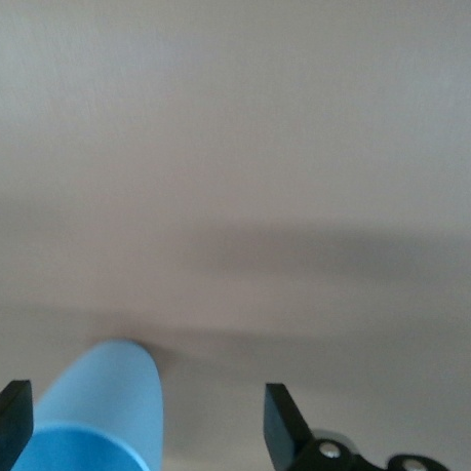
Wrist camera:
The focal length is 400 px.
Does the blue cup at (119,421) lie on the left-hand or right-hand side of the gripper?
Left
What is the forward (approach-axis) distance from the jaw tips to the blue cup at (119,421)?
20 mm
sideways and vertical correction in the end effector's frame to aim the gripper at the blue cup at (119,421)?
Left by 17 mm, down by 24 mm
